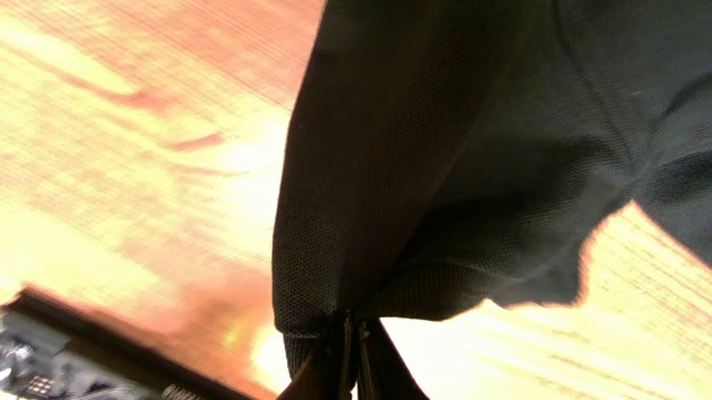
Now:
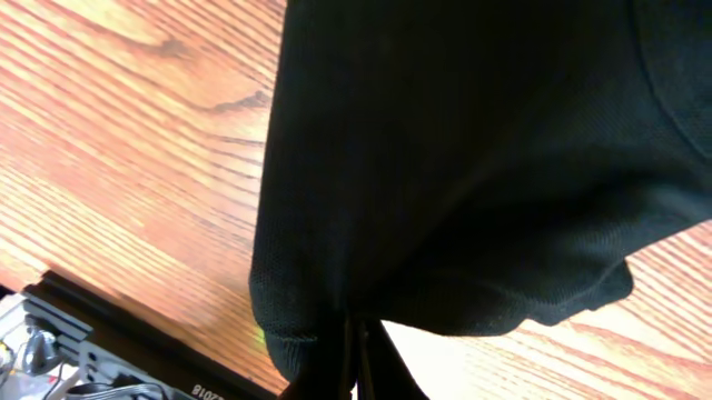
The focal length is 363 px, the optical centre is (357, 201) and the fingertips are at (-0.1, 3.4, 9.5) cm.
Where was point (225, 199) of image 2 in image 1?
[191, 218]
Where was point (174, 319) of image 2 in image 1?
[144, 329]
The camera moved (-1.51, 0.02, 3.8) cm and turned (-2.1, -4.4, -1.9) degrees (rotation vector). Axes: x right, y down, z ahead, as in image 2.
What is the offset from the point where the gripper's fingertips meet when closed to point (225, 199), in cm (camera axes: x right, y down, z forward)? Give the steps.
Same point in image 1: (191, 218)
Lens distortion: small
Without the rotation = (191, 218) rotated by (2.1, 4.4, 1.9) degrees = (223, 199)
Parallax in x = 223 - 225 = -2 px, too small to triangulate
Depth by eye ≈ 17.3 cm
Right of the camera = (x - centre x) · depth / focal length = (225 - 357) · 17.3 / 363 = -6.3 cm
Down from the camera = (y - centre y) · depth / focal length = (199 - 201) · 17.3 / 363 = -0.1 cm
Offset = (right, down, depth) - fingertips = (-6.3, -0.1, 17.3) - (-0.1, 3.4, 9.5) = (-6.2, -3.5, 7.8) cm
Between the fingers? no
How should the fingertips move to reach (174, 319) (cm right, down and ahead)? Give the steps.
Same point in image 1: (144, 329)
Lens distortion: small
Without the rotation = (144, 329) rotated by (2.1, 4.4, 1.9) degrees = (178, 303)
Parallax in y = 303 - 319 = -16 px
Pixels from centre = 303 - 201 = 102 px
Depth = (focal length · move down - pixels from centre · move ahead) / parallax = (363 · 0.02 - 102 · 3.8) / (-16) = (7.26 - 387.6) / (-16) = -380.34 / (-16) = 23.8 cm
Right of the camera ≈ -12.2 cm
Down from the camera ≈ 7.8 cm
Offset = (right, down, depth) - fingertips = (-12.2, 7.8, 23.8) - (-0.1, 3.4, 9.5) = (-12.1, 4.4, 14.3) cm
Between the fingers? no
